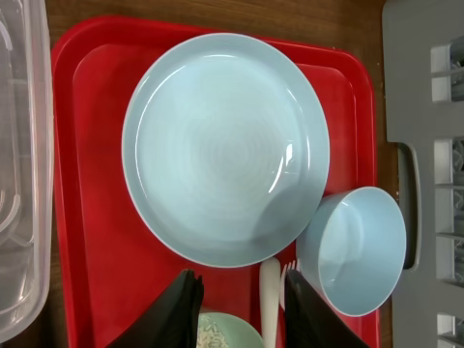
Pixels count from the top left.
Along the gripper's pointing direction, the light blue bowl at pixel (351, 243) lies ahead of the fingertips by 7.9 inches.
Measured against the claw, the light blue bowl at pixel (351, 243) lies right.
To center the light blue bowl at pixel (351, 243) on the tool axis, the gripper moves 4.6 inches right and 5.6 inches down.
